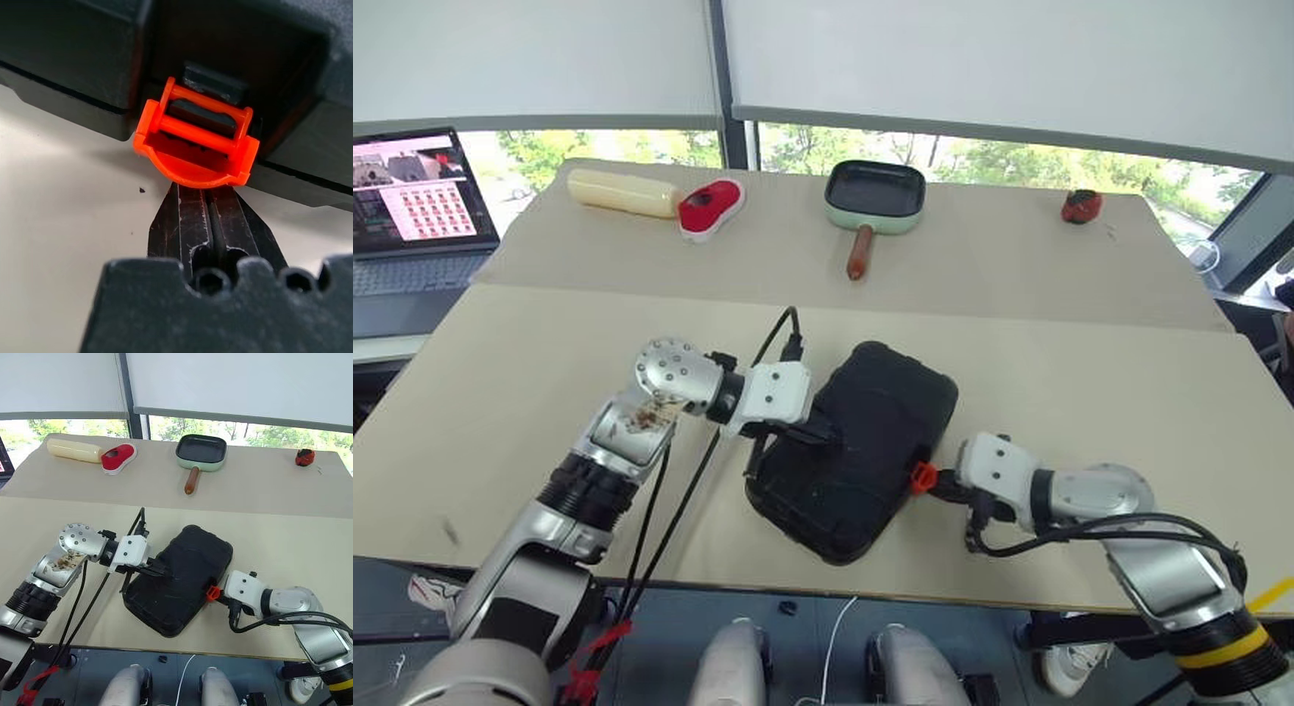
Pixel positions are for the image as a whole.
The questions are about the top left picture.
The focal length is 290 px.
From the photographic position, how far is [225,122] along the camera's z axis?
6.7 cm

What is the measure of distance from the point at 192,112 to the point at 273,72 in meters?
0.019

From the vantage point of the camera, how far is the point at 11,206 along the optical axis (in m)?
0.097

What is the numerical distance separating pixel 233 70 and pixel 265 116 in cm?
1.5

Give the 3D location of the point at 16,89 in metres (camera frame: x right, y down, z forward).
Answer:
(-0.049, -0.027, 0.090)

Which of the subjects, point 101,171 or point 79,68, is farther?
point 101,171

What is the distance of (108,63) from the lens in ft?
0.200

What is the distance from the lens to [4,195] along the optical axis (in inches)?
3.83

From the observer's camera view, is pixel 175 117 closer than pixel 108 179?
Yes

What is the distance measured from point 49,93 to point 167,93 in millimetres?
36

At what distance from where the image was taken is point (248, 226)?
0.069 meters

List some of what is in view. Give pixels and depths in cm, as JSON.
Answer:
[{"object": "orange latch", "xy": [197, 139], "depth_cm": 6.9}]

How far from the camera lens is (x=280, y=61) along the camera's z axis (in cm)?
6.0

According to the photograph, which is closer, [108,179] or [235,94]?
[235,94]

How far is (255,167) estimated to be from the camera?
0.079 meters

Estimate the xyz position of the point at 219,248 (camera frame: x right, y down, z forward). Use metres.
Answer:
(0.010, 0.016, 0.065)

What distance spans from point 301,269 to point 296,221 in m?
0.056

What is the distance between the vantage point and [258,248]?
6.4 cm
